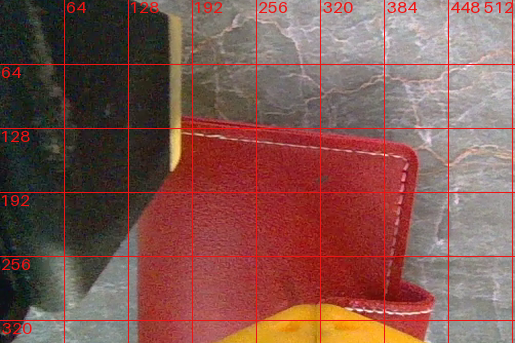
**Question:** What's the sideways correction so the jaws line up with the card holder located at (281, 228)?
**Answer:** Left by 1cm.

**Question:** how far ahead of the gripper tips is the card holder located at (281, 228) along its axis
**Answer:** 2cm.

